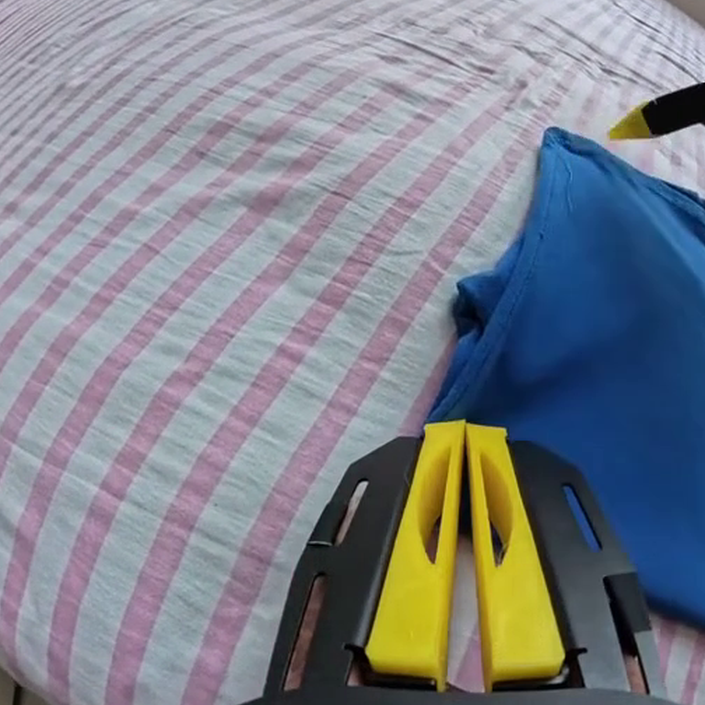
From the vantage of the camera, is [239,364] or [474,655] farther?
[239,364]

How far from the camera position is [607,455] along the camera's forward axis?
18.5cm

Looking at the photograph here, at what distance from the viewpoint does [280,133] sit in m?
0.278

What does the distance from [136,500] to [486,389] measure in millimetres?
187

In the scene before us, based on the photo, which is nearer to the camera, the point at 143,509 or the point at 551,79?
the point at 143,509

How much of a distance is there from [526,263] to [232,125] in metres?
0.240

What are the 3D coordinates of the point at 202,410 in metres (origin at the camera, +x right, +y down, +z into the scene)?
(-0.077, 0.027, 0.196)

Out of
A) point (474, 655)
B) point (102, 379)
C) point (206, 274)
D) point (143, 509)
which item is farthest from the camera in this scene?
point (206, 274)

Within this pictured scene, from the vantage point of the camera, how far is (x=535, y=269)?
22.5 cm

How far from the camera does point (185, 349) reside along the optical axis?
21.0 cm

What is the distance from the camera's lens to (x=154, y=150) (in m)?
0.270

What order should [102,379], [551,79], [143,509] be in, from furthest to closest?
[551,79]
[102,379]
[143,509]

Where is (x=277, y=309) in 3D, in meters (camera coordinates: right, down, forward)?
(-0.042, -0.024, 0.223)

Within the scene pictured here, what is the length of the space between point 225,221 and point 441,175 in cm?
15.0

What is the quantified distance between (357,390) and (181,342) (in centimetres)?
10.1

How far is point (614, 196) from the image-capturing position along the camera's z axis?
26.6 cm

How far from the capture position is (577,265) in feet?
0.761

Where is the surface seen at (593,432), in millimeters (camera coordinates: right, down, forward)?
(136, 43, 190)

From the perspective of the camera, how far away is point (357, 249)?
241 millimetres

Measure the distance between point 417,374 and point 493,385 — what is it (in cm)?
4.1

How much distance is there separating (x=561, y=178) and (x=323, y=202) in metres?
0.182

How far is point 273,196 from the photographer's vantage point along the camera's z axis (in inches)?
10.08
